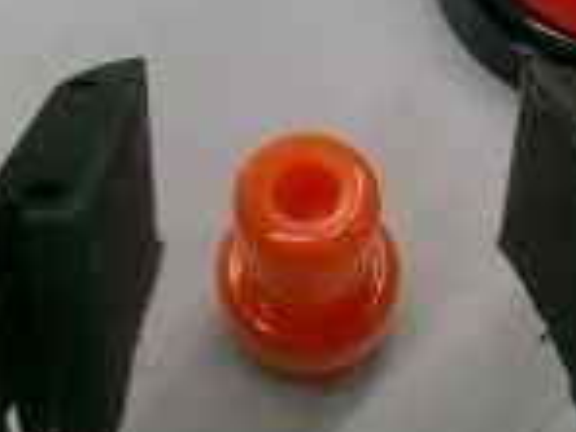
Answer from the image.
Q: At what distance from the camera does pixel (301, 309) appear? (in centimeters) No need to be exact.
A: 11
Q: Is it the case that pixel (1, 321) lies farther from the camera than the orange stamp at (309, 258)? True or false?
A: False.
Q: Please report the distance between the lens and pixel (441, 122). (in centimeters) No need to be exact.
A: 15
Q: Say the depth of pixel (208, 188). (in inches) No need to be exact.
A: 6
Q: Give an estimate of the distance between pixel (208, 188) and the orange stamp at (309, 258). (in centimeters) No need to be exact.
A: 4
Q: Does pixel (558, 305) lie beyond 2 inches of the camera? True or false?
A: True.
